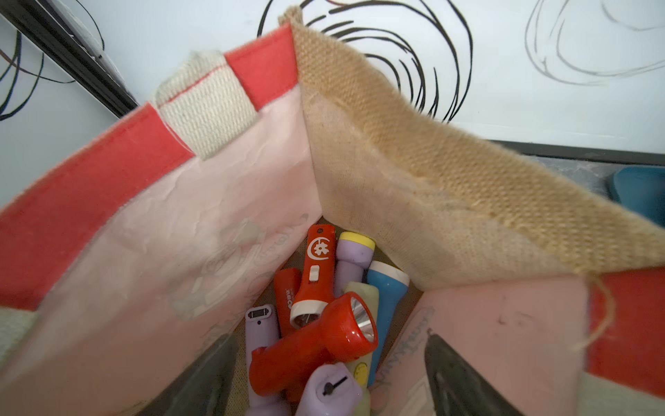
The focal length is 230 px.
> To extend this photo's scene beyond the white lid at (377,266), continuing away from the gripper, should I add canvas on the right or left edge?
(a) right (b) left
(a) right
> In a re-render with exponential distance fog, which would show stronger contrast, the red flashlight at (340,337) or the white lid?
(a) the red flashlight (b) the white lid
(a) the red flashlight
